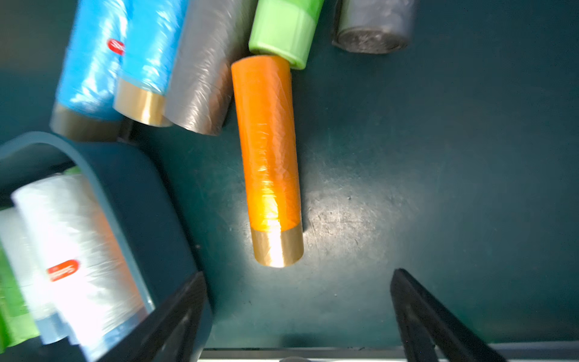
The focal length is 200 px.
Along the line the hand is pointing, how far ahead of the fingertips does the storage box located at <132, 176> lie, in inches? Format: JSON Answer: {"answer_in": 3.6}
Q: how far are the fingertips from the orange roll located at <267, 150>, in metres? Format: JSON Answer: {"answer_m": 0.090}
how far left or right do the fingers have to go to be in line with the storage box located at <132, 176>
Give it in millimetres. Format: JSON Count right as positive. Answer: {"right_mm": -139}
